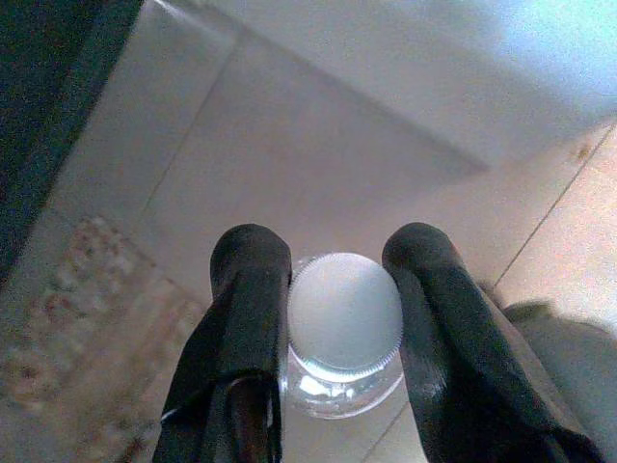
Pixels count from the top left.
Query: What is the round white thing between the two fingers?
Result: Cap
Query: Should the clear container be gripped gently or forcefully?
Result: Gently
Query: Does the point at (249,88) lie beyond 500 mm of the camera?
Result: yes
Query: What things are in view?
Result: Two black gripper fingers, a clear container with a white cap, a pale boxy surface, a tiled floor and a blurry grey rounded object.
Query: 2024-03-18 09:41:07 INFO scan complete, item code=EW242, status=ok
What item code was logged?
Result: EW242
